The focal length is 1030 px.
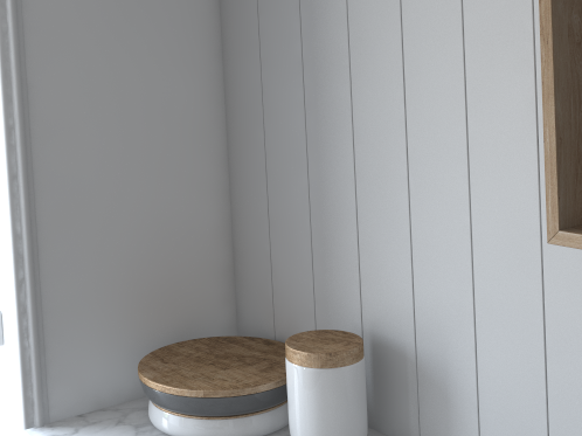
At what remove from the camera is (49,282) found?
2.24 m

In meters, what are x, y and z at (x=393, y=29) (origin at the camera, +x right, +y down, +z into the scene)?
(0.19, -0.36, 1.97)

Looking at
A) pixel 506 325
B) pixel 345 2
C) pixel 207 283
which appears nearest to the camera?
pixel 506 325

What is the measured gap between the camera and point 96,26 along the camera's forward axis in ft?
7.30

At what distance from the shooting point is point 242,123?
2.41 m

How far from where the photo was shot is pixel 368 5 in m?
2.01

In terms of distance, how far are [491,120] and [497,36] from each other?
0.15 m

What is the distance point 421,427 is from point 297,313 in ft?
1.31

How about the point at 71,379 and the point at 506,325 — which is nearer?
the point at 506,325

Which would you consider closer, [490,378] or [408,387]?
[490,378]

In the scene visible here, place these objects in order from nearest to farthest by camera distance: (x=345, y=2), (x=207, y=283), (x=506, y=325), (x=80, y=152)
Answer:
1. (x=506, y=325)
2. (x=345, y=2)
3. (x=80, y=152)
4. (x=207, y=283)

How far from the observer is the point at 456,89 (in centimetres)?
187

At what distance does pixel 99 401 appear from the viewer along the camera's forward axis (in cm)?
235

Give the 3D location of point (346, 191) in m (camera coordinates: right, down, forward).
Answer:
(0.11, -0.06, 2.15)

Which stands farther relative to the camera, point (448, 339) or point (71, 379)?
point (71, 379)

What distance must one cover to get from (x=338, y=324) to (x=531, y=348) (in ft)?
1.67

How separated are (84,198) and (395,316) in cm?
72

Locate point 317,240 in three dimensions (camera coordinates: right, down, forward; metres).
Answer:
(0.06, 0.05, 2.26)

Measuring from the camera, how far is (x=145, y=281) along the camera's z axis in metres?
2.39

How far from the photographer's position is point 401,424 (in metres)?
2.13

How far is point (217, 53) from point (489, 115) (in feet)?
2.71

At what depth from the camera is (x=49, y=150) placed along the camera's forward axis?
2.20 m

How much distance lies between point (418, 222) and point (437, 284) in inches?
4.7
